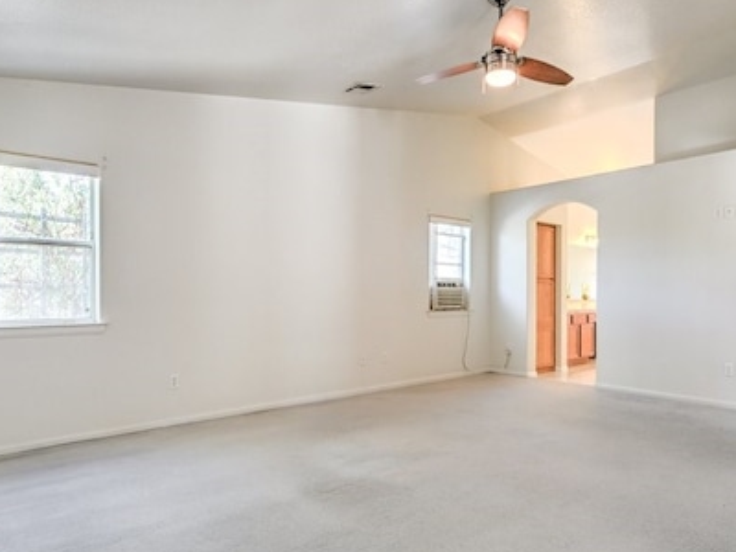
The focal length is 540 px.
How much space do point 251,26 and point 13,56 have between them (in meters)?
1.50

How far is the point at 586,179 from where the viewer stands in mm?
6217

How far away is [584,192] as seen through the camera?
20.5ft

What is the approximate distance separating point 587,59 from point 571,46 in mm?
388

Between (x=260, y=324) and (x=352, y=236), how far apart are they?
1.38 meters

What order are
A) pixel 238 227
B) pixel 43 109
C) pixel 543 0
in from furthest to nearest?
pixel 238 227
pixel 43 109
pixel 543 0

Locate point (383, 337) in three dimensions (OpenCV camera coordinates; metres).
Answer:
(0.20, 0.70, 6.14)

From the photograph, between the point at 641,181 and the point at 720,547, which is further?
the point at 641,181

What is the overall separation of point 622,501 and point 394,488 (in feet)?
4.11

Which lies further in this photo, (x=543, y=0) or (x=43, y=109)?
(x=43, y=109)

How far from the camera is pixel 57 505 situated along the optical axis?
10.1ft

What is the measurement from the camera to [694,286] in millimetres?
5126

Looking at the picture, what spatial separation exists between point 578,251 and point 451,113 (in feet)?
11.3

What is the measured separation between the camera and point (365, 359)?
599 centimetres

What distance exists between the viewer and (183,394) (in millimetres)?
4830

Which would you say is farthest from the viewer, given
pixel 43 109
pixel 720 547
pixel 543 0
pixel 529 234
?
pixel 529 234

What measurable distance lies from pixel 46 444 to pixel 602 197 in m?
5.74

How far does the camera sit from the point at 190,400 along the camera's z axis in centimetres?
487

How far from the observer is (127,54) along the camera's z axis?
3865 millimetres

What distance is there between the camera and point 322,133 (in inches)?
224

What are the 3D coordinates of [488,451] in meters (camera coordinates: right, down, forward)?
(0.85, 1.23, 3.69)

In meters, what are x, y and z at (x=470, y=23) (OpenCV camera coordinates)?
(0.73, -1.77, 3.81)

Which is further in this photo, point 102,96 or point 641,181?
point 641,181
